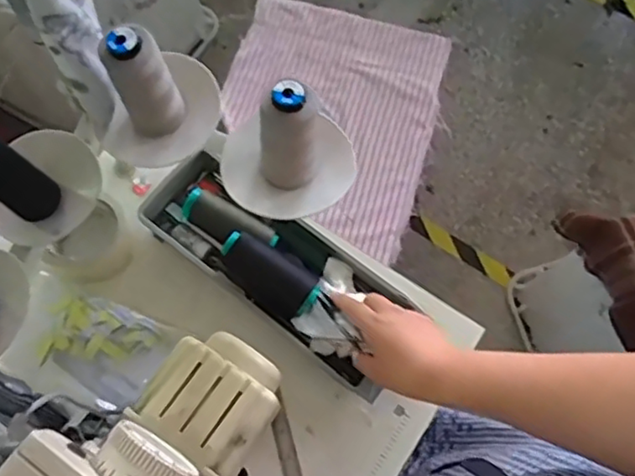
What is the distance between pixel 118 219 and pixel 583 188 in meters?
1.24

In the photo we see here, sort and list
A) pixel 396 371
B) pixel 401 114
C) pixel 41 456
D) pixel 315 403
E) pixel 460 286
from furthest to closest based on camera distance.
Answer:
pixel 460 286
pixel 401 114
pixel 315 403
pixel 396 371
pixel 41 456

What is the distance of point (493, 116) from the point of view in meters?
1.67

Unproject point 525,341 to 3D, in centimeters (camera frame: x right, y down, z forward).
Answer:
(47.4, 23.6, 144.4)

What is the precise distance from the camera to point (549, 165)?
5.232ft

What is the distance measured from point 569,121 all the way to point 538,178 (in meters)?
0.24

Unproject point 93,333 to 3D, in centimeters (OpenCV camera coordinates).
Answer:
(-24.9, 10.6, 70.4)

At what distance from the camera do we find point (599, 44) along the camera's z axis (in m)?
1.78

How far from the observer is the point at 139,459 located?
371mm

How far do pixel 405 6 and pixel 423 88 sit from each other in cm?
65.4

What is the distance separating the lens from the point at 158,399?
0.57 m

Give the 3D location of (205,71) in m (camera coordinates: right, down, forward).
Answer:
(-0.107, -0.158, 0.601)

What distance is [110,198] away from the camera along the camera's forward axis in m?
0.72

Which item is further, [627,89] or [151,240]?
[627,89]

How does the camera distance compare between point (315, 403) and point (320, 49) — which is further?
point (320, 49)

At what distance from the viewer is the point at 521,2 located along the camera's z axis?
179.3cm

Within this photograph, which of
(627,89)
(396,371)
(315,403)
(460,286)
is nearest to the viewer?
(396,371)

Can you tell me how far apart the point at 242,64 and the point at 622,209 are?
3.299ft

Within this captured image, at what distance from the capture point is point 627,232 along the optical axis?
3.529 feet

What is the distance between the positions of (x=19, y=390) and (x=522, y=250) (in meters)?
1.35

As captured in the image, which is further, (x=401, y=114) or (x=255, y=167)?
(x=401, y=114)

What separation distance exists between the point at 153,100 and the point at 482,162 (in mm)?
1211

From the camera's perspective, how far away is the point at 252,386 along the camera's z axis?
57.2 centimetres
